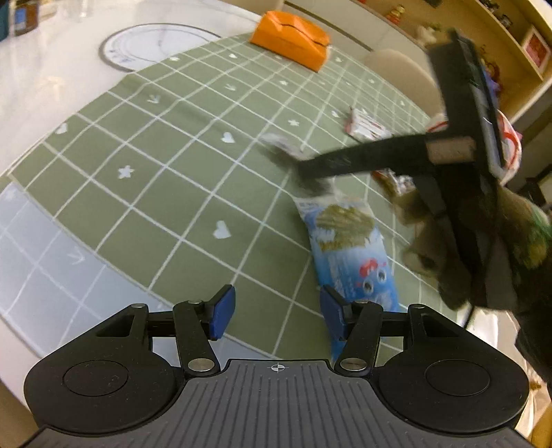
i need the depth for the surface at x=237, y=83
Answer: 32.3 centimeters
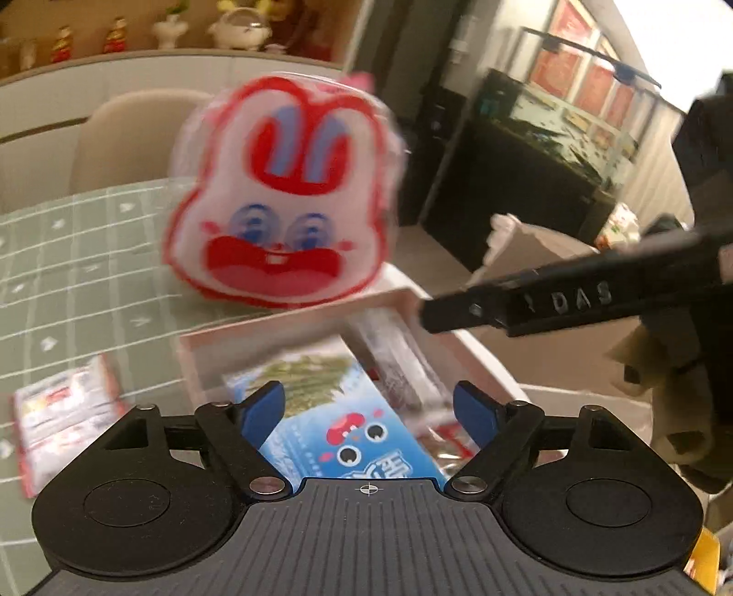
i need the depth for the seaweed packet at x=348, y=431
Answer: 19.9 centimeters
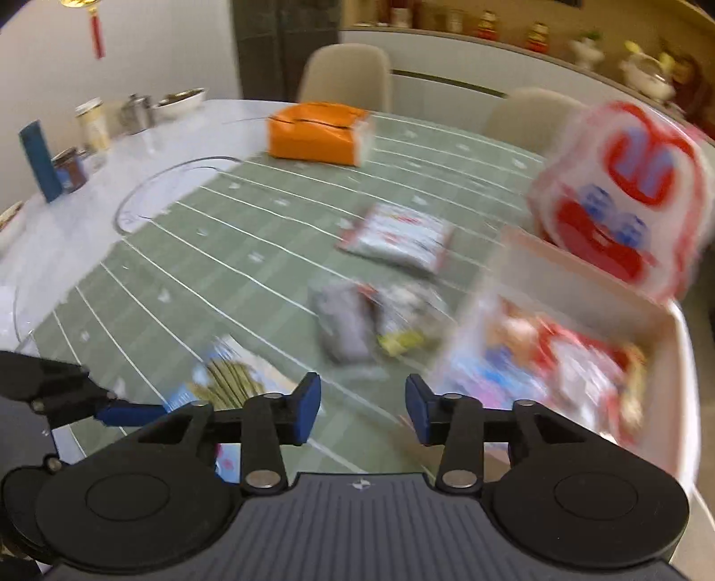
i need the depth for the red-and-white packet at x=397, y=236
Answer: 34.0 centimeters
